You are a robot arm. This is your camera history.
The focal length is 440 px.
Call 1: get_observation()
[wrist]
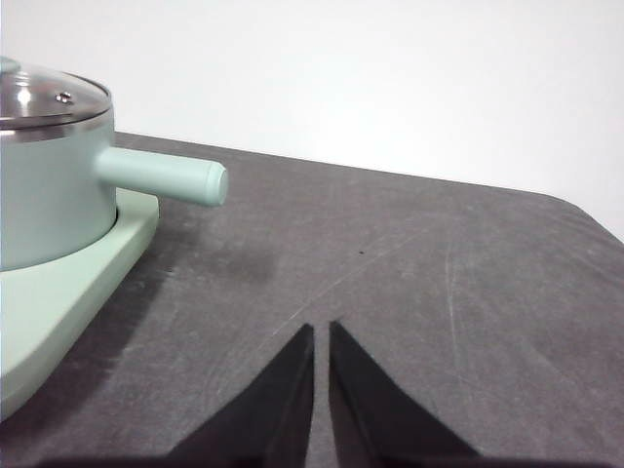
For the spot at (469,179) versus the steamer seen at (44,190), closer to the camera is the steamer seen at (44,190).
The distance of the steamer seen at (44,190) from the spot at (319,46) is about 50.4 centimeters.
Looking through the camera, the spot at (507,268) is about 49.8 centimeters away.
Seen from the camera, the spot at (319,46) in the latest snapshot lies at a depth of 66.6 centimeters.
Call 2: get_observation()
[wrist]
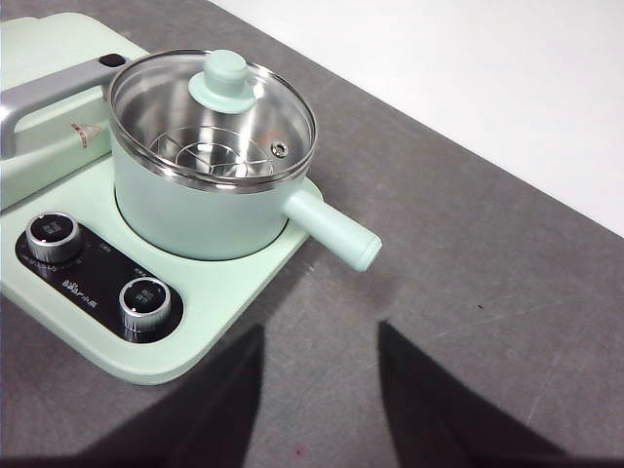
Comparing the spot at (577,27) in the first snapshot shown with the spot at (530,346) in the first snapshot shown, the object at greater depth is the spot at (577,27) in the first snapshot shown.
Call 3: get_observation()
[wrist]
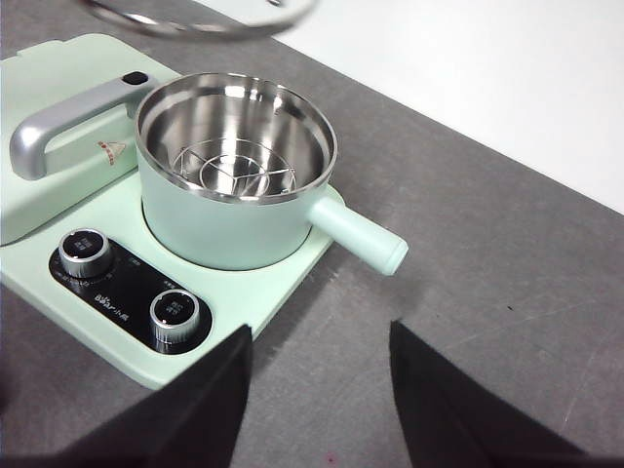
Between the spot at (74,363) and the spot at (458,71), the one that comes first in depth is the spot at (74,363).
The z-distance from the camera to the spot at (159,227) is 35.1 centimeters.
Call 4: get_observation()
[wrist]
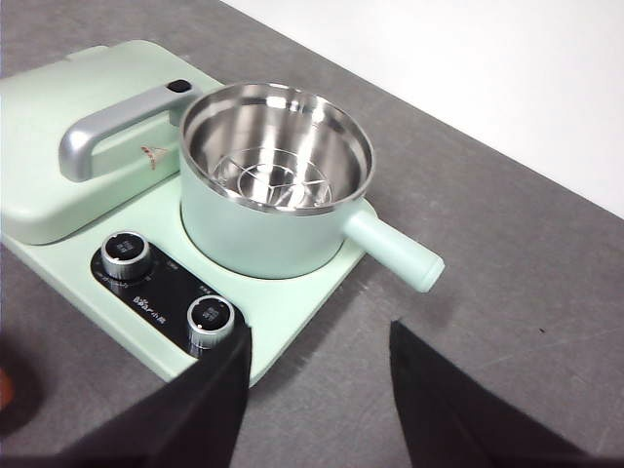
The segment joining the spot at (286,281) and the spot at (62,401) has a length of 18.5 centimeters.
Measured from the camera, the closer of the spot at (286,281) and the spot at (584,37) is the spot at (286,281).
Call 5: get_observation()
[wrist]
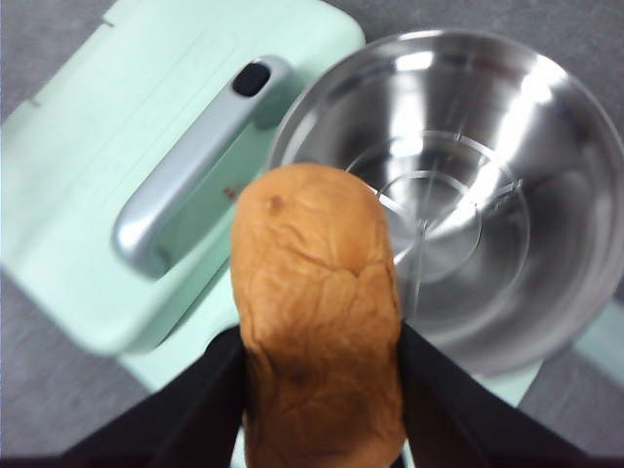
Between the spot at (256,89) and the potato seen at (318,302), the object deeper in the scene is the spot at (256,89).
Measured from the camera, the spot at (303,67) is 27.0 centimeters away.
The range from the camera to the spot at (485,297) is 21.6 centimeters.
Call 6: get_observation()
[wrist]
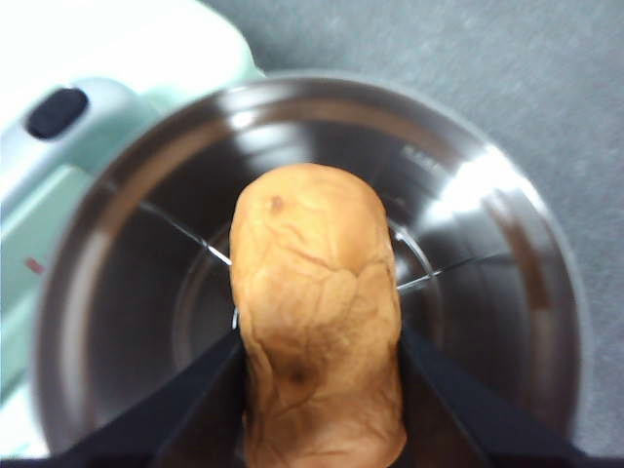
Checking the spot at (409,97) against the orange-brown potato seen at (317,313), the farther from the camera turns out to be the spot at (409,97).
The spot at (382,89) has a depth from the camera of 14.1 centimeters.
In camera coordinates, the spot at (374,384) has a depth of 10.7 centimeters.
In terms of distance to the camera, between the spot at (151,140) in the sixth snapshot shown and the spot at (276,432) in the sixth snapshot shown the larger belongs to the spot at (151,140) in the sixth snapshot shown.
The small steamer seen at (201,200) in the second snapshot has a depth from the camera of 30.5 centimeters.
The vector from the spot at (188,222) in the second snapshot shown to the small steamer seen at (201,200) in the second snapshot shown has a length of 2.8 centimeters.
